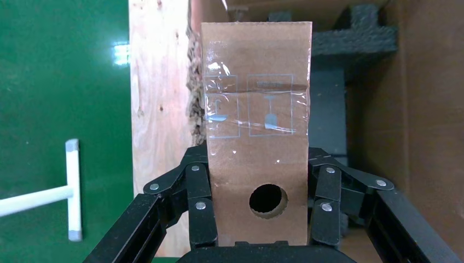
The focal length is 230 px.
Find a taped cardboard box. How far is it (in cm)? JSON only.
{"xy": [247, 154], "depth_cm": 12.2}
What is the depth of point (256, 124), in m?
0.118
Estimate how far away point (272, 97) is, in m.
0.115
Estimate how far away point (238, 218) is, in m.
0.129
